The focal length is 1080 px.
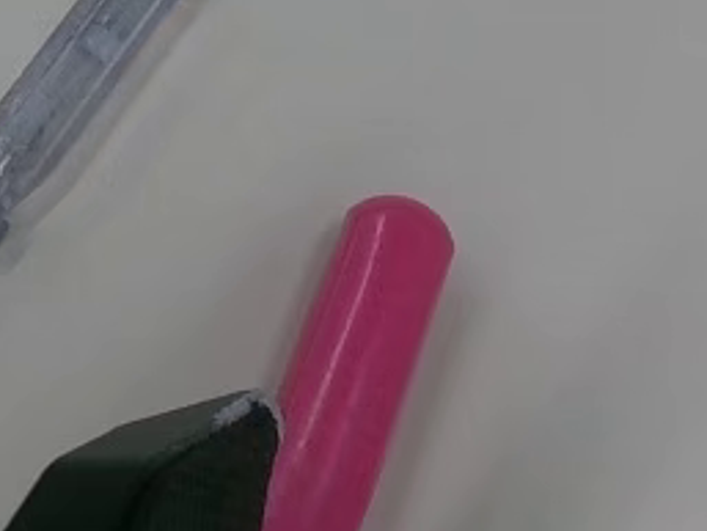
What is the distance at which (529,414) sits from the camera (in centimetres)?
20.4

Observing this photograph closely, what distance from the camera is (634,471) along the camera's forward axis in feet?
0.670

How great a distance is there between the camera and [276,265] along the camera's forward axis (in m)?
0.205

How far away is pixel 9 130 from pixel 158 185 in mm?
26

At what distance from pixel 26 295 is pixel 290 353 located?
0.045 meters

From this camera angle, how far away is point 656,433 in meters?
0.208

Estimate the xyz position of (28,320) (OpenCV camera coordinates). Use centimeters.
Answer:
(-5.3, 1.0, 19.3)

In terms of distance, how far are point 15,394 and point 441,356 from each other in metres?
0.073

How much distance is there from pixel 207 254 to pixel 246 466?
11.2 cm

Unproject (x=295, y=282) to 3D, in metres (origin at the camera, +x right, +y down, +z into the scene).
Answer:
(-0.010, 0.003, 0.204)

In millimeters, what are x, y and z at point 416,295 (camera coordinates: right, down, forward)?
(12, 6, 194)

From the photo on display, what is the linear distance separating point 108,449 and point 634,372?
150 millimetres

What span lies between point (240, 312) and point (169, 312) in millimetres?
12

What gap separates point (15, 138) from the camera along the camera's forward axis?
200 millimetres

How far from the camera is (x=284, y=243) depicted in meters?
0.207

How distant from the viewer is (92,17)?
0.684ft

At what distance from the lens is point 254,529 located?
0.327ft

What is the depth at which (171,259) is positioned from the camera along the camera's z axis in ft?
0.661
